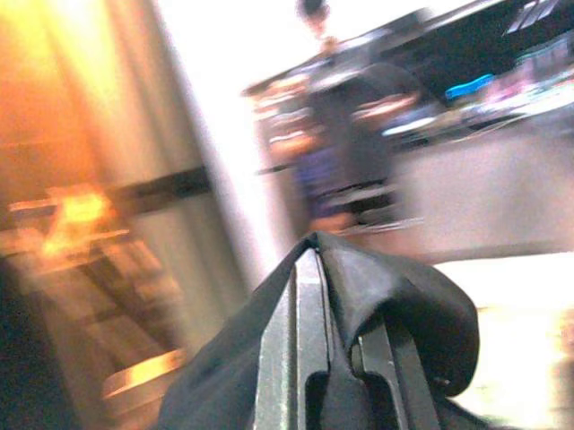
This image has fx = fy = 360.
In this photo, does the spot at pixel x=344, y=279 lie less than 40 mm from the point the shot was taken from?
No
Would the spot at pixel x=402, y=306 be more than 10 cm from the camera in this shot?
No
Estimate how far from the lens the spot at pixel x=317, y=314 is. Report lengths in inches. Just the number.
3.0
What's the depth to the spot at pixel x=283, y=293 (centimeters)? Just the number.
8.6
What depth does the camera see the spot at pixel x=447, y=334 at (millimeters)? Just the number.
85
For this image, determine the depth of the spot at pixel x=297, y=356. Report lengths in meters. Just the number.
0.069
